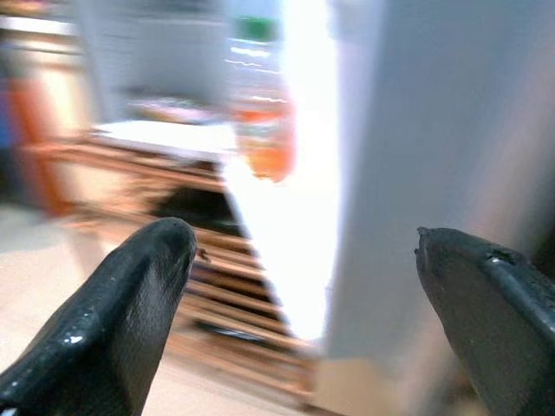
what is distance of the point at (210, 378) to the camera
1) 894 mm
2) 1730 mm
1)
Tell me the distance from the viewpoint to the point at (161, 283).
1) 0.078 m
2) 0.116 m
1)
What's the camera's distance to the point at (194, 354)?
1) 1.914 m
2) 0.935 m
2)
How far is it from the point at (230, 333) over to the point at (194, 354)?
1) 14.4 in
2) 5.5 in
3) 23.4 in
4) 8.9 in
2)
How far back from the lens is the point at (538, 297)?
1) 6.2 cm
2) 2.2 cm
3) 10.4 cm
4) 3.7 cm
1)
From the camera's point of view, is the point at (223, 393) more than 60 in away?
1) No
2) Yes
1)
